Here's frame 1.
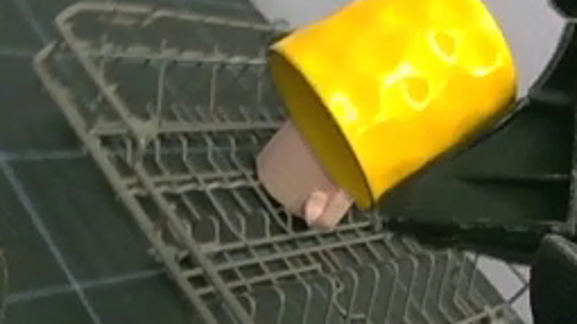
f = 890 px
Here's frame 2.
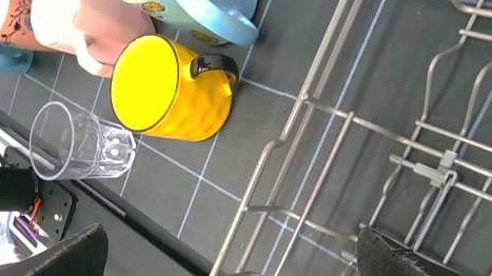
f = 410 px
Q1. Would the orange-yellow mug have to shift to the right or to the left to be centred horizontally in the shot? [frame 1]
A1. left

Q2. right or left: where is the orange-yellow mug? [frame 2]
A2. left

